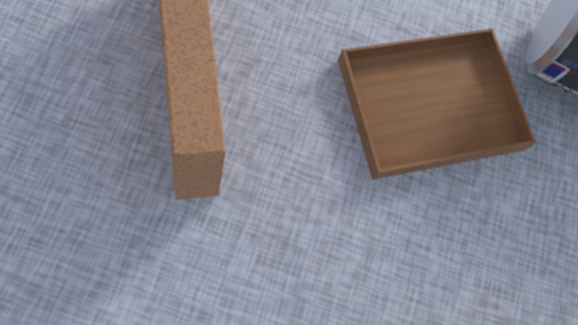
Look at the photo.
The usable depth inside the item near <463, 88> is 1.0 cm.
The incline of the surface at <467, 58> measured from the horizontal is 0 deg.
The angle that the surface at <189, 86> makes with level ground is 0 deg.
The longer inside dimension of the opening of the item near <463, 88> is 8.5 cm.
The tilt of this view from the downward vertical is 21 deg.
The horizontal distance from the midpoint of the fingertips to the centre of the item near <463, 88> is 18.0 cm.
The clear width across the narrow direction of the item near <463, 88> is 6.6 cm.
